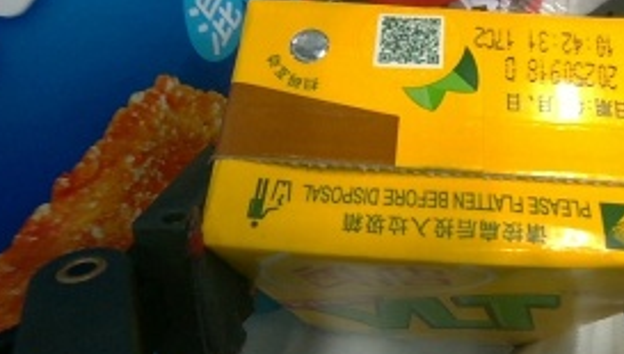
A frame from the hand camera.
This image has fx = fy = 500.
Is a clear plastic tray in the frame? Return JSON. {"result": false}
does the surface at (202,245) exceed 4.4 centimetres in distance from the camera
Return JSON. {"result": true}
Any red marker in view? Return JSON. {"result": false}
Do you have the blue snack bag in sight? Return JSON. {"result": true}
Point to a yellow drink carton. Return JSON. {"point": [442, 161]}
